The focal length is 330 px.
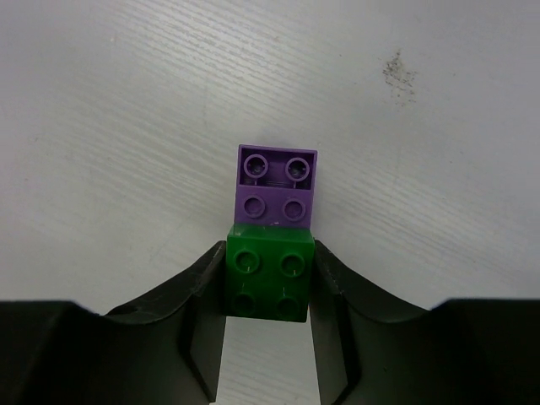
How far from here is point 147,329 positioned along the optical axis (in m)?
0.05

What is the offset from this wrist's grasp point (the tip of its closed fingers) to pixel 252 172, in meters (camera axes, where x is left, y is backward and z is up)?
(0.006, 0.016, 0.032)

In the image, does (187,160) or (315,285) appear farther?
(187,160)

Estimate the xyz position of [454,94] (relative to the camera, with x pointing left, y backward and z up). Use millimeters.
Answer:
(-87, -152, 49)

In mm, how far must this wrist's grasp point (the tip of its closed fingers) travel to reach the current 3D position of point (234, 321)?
46

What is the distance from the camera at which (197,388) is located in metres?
0.08

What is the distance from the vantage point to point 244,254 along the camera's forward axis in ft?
0.39

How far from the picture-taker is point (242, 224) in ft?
0.43

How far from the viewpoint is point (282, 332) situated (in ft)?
0.55

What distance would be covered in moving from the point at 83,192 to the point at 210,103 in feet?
0.24

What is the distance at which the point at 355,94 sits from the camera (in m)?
0.15

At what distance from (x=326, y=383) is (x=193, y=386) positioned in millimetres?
35

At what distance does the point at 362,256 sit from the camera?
163 millimetres

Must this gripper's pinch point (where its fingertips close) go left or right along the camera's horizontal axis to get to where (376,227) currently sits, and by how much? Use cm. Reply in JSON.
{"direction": "right", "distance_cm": 5.3}

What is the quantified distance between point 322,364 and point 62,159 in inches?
5.57

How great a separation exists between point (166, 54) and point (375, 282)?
0.15m

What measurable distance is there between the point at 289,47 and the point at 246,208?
75 millimetres

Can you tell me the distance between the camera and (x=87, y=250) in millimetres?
159

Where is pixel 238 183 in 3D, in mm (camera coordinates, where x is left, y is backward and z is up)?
(11, -133, 7)

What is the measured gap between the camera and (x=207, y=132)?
152 mm

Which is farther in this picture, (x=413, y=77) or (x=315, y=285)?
(x=413, y=77)

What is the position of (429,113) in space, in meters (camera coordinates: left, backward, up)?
(-0.075, -0.153, 0.041)

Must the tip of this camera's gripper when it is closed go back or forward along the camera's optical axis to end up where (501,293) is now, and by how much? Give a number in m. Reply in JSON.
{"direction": "forward", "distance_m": 0.019}

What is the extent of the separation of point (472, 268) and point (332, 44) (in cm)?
12.9

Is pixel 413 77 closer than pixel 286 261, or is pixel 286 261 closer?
pixel 286 261
